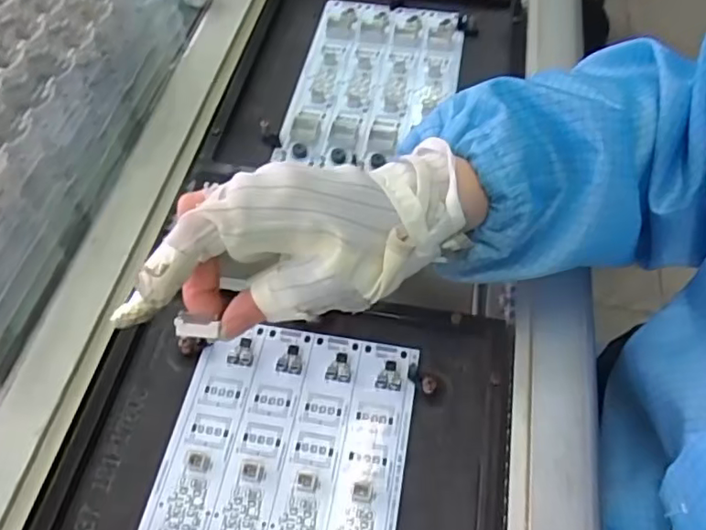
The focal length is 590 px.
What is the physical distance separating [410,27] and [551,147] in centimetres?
27.7

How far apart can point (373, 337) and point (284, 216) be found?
5.26 inches

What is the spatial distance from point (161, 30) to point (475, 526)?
1.372ft

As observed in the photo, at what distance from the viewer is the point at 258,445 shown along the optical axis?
33.4cm

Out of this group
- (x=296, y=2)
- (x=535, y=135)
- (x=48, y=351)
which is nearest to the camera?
(x=535, y=135)

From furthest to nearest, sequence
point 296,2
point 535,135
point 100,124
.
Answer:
point 296,2
point 100,124
point 535,135

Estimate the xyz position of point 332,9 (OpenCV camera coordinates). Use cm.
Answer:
(-1.9, -24.0, 55.6)

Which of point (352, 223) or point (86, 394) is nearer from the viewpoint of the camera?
point (352, 223)

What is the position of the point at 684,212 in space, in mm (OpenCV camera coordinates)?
(187, -29, 330)

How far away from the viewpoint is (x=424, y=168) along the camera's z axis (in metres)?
0.294

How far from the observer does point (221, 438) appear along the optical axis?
1.104 feet

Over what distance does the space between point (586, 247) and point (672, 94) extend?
0.332 feet

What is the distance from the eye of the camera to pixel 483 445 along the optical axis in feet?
1.088

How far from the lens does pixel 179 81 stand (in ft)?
1.630

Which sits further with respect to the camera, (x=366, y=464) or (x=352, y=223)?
(x=366, y=464)

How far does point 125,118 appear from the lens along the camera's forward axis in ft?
1.422

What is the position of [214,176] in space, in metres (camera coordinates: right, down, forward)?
(-0.101, -0.065, 0.435)

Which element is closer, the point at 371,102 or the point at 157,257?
the point at 157,257

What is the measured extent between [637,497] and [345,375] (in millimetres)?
188

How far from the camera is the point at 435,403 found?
34.8 cm

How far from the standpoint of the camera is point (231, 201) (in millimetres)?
261

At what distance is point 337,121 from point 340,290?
0.233 metres

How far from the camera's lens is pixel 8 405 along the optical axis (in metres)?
0.339
